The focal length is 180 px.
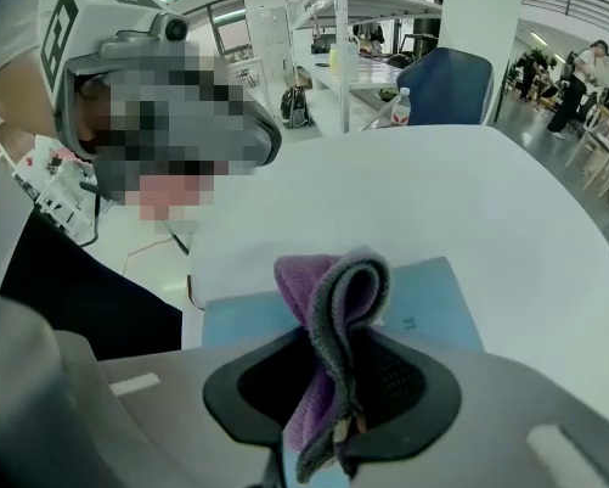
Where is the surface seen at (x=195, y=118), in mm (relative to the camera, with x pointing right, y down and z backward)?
(-55, -59, -73)

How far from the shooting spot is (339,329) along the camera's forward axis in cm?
9.6

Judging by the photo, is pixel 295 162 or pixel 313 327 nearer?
pixel 313 327

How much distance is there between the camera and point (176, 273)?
103.7 centimetres

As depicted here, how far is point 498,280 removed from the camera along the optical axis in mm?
111

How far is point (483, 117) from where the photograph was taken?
0.326 metres

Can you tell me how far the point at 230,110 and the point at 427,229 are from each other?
7.40 inches

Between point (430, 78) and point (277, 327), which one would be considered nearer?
point (277, 327)

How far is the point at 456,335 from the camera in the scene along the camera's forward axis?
0.100 meters

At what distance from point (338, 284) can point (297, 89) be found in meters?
2.094

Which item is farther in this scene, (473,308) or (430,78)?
(430,78)

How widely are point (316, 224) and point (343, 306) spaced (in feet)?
0.337

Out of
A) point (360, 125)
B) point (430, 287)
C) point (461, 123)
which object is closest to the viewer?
point (430, 287)

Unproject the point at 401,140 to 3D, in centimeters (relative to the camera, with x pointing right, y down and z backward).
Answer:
(15.5, -17.0, -24.6)

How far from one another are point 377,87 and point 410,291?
0.950m

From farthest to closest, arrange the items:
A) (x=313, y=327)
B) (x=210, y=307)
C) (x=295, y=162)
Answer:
(x=295, y=162), (x=210, y=307), (x=313, y=327)

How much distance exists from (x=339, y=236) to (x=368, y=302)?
86 millimetres

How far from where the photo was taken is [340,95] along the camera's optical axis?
0.655 m

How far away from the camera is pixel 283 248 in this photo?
0.175m

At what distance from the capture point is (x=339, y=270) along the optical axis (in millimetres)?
97

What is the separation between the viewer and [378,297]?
0.308 ft

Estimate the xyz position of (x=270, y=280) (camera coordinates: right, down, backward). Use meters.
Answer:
(-0.030, 0.032, -0.160)

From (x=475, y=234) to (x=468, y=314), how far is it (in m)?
0.090
